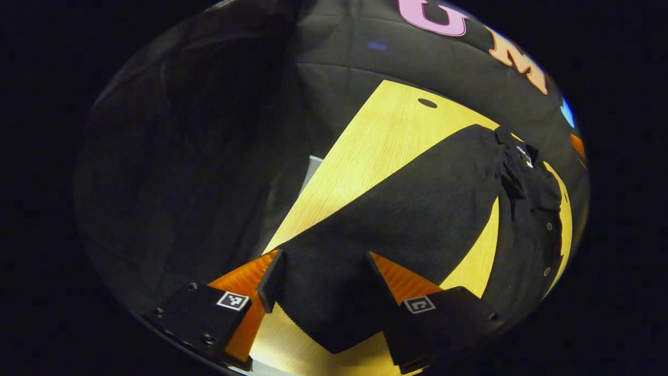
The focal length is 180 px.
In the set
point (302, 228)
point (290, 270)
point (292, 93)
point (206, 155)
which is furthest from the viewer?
point (292, 93)

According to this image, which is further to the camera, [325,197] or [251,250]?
[251,250]

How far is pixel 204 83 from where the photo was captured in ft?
0.720

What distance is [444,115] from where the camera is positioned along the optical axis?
0.291 m

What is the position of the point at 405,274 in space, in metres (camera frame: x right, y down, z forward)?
(0.047, 0.064, 0.093)

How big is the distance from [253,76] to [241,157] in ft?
0.944

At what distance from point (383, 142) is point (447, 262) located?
17.3 centimetres

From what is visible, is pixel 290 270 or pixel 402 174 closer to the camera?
pixel 290 270

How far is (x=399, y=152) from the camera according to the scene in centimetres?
20.0

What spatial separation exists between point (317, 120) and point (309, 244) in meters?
0.785

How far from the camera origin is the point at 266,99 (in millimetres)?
479

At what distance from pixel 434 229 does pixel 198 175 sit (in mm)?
459

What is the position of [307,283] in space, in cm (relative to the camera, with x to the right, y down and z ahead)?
(-2.0, 8.7, 11.7)

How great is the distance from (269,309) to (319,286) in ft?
0.157

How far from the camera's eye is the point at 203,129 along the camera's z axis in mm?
284

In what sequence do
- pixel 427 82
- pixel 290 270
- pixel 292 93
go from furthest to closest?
1. pixel 292 93
2. pixel 427 82
3. pixel 290 270

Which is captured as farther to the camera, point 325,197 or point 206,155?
point 206,155

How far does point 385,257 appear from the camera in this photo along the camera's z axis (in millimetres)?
127

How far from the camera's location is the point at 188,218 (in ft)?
1.017

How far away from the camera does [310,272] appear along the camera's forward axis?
12.4cm

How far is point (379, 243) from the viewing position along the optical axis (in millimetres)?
138

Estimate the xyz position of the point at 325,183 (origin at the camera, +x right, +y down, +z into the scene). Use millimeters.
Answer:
(-9, -5, 170)

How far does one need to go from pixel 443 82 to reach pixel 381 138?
573 millimetres
